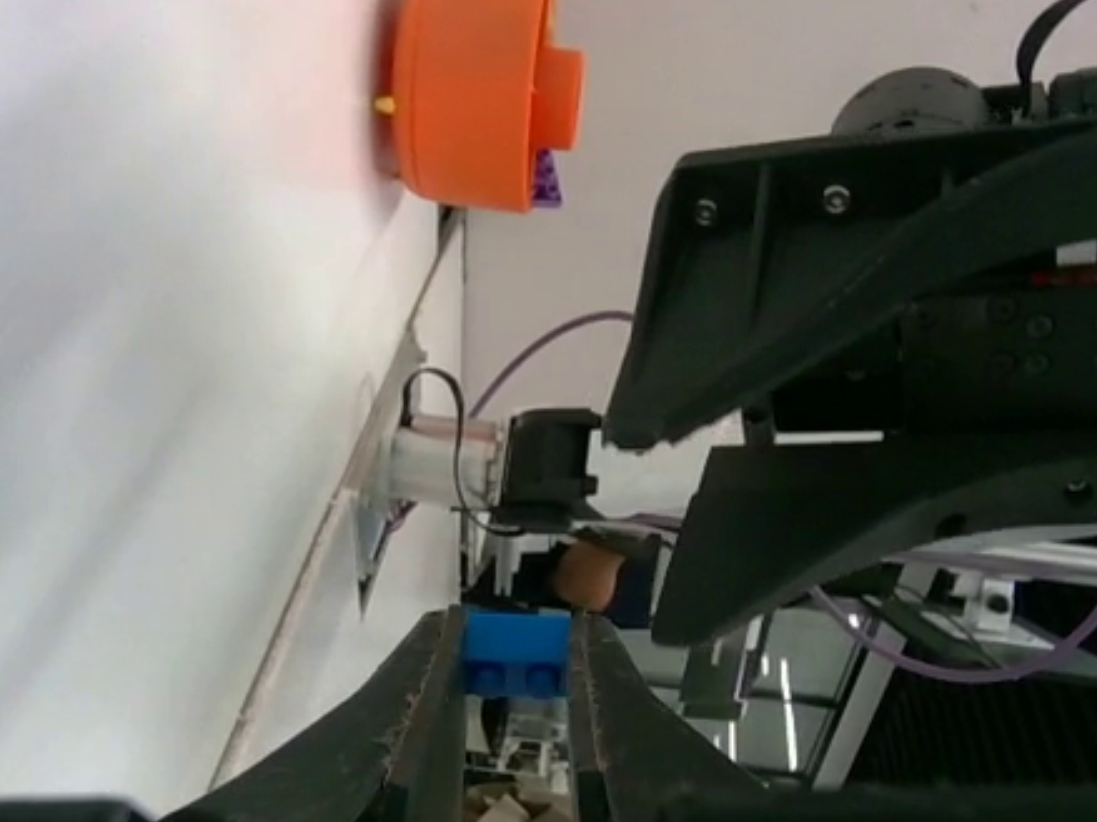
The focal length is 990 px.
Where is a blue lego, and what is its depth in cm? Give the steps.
Position in the image: (514, 655)
Opposite edges: (513, 694), (519, 614)
Apparent span = sqrt((519 - 513)^2 + (694 - 614)^2) = 80 px
Real span ≈ 1.2 cm
Distance = focal length * real span / apparent span = 990 * 1.2 / 80 = 14.8 cm
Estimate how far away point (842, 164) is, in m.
0.21
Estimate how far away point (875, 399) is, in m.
0.26
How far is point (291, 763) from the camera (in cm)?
8.9
